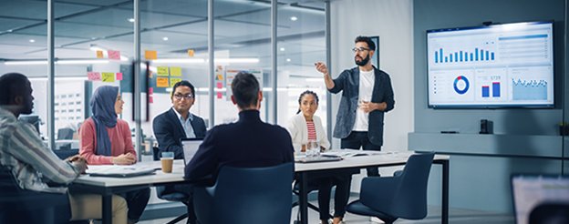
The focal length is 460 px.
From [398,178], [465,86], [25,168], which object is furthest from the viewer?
[465,86]

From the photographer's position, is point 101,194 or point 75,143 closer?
point 101,194

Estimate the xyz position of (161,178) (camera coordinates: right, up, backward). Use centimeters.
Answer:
(-60, -33, -222)

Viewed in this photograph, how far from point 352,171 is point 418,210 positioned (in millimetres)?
464

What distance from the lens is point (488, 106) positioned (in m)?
4.71

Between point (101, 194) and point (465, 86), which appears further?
point (465, 86)

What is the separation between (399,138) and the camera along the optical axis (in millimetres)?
5484

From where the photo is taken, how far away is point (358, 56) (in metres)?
4.25

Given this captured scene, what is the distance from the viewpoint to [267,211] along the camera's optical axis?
87.0 inches

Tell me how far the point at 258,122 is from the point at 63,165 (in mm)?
939

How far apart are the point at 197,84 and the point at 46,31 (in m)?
1.54

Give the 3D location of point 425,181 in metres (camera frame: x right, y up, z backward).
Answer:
(0.87, -0.43, -2.80)

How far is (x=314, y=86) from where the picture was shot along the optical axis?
5.91m

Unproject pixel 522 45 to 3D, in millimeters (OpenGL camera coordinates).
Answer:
(2355, 665, -4516)

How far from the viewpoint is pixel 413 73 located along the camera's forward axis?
17.5ft

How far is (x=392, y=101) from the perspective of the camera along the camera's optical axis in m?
4.24

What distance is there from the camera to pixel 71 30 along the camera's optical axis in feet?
13.4

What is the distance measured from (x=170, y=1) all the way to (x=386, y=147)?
302 centimetres

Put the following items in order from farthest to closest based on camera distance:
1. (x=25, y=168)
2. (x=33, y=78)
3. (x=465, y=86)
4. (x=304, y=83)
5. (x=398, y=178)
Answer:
(x=304, y=83) → (x=465, y=86) → (x=33, y=78) → (x=398, y=178) → (x=25, y=168)

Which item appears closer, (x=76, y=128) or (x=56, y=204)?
(x=56, y=204)

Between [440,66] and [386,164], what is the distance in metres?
2.43

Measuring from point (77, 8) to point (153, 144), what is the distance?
145 cm

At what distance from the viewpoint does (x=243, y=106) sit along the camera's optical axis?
2258mm
